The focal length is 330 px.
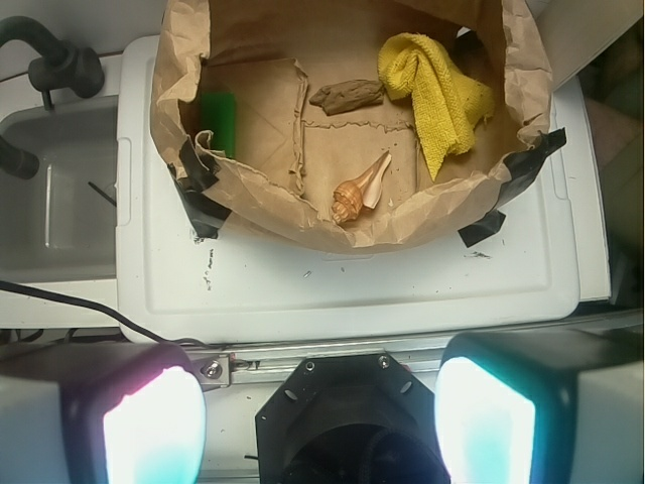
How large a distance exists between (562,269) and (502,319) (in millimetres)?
73

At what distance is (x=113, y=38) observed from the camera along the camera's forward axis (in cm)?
31.3

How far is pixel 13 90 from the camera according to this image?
0.335 meters

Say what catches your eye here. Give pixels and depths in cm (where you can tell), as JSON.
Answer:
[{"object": "black mount", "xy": [349, 418]}, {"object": "white lid", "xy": [353, 283], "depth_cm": 28.5}]

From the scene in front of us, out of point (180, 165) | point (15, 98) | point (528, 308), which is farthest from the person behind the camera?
point (15, 98)

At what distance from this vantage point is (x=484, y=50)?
0.270m

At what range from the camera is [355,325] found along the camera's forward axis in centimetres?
28.2

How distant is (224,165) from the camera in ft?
0.553

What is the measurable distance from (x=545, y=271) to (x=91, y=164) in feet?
1.620

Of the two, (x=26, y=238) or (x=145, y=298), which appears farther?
(x=26, y=238)

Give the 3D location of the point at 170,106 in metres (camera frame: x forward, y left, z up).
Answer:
(0.183, 0.076, 0.079)

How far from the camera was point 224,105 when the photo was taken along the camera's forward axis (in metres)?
0.290

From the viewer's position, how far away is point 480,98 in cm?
26.3

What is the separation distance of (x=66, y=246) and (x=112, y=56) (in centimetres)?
21.8

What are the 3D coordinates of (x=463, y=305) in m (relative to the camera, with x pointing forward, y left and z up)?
(0.282, -0.134, -0.050)

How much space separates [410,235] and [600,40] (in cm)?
23.8

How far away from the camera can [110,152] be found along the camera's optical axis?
0.382 metres

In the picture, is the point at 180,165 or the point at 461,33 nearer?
the point at 180,165
